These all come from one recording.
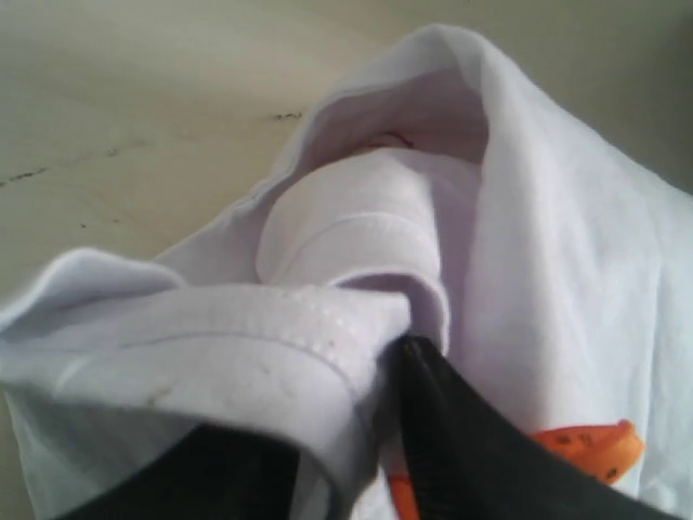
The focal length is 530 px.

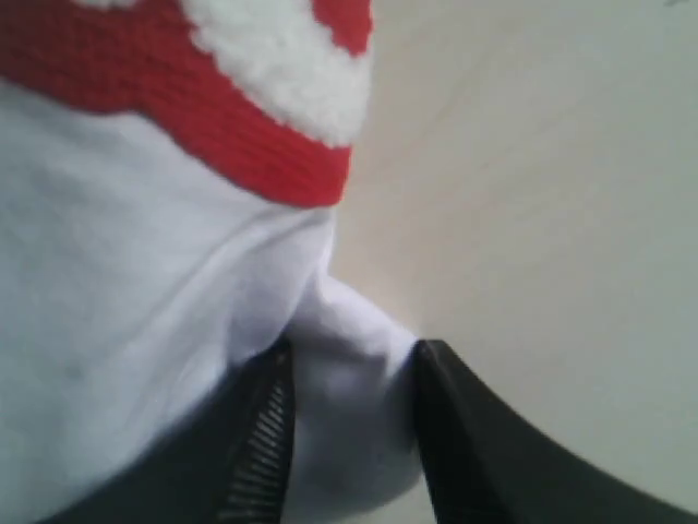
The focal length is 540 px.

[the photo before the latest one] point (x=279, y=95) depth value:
11.1 inches
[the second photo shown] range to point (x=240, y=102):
3.3 inches
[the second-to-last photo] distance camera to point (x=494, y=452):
2.9 inches
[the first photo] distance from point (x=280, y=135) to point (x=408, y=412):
7.7 inches
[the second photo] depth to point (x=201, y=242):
3.5 inches
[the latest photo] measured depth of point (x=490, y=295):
5.0 inches
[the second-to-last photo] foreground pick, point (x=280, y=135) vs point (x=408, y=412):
point (x=408, y=412)
